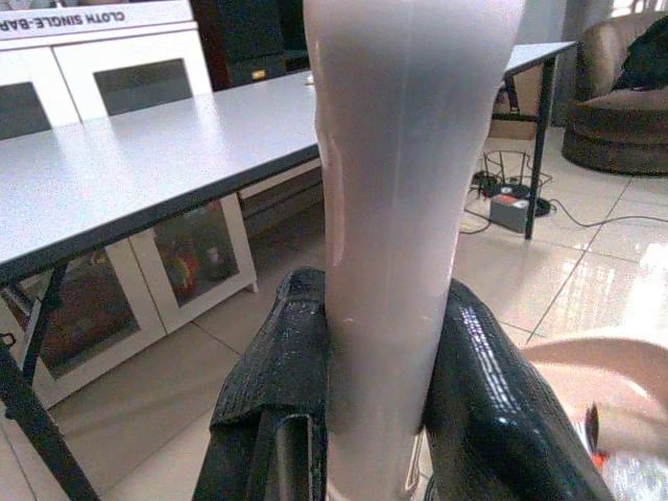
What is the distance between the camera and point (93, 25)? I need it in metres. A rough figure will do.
1.01 metres or so.
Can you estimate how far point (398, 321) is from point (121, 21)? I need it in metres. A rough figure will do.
My estimate is 1.27 metres.
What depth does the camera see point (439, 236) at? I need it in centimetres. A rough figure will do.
6 centimetres, roughly.
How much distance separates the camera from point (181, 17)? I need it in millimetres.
Close to 1143 millimetres.
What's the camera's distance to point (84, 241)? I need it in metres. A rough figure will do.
Maybe 0.40 metres.
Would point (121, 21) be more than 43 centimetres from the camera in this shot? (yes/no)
yes
